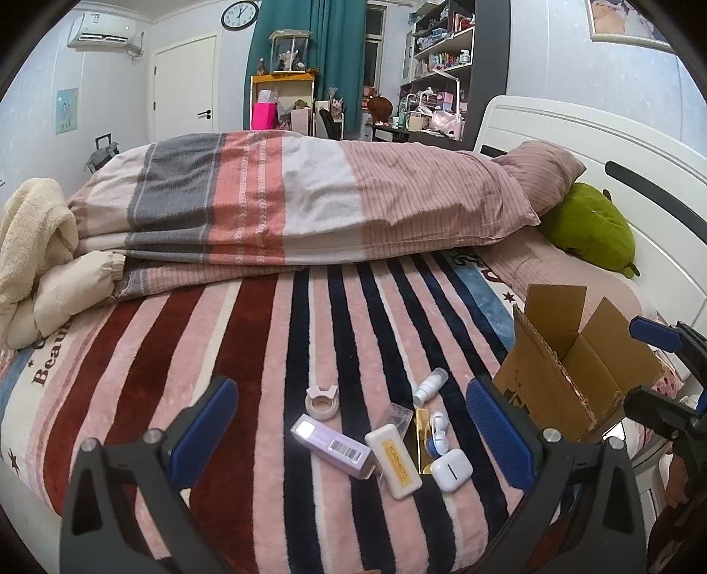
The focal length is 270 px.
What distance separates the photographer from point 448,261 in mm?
659

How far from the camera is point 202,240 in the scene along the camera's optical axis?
46.5 centimetres

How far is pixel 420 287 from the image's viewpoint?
55.7 cm

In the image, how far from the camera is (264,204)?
51.4 centimetres

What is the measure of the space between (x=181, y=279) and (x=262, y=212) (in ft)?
0.707

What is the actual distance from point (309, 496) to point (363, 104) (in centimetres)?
306.4

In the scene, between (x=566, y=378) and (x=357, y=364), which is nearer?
(x=566, y=378)

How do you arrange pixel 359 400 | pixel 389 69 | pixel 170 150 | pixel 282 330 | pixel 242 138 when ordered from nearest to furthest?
1. pixel 359 400
2. pixel 282 330
3. pixel 170 150
4. pixel 242 138
5. pixel 389 69

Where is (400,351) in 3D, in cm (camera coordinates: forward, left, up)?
(41.0, -7.5, -8.2)

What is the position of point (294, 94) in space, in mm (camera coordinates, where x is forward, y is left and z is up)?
(2119, 585, 2067)

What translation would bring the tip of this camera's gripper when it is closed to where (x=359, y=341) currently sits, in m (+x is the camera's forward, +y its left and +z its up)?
(0.293, -0.011, -0.032)

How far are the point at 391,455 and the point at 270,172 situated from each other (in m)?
0.580

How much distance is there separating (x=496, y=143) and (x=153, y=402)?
161.2cm

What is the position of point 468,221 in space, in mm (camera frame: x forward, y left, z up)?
(568, -269, 178)

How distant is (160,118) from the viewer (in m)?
2.019

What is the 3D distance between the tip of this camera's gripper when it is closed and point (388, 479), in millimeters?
188

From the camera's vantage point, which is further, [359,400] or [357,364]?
[357,364]

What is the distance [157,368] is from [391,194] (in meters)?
0.553

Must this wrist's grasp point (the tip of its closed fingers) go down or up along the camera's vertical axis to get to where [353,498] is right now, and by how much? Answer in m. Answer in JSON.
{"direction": "down", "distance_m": 0.176}

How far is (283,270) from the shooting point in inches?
21.77

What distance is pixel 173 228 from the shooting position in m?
0.453

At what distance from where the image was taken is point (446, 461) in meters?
0.245

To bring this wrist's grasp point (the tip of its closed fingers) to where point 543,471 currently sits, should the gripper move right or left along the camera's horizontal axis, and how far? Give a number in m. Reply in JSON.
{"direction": "right", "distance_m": 0.054}

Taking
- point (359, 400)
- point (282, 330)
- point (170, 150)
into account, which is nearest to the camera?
point (359, 400)

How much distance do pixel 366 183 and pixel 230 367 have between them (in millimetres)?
452

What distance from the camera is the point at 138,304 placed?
0.423 metres

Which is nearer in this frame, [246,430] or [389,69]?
[246,430]
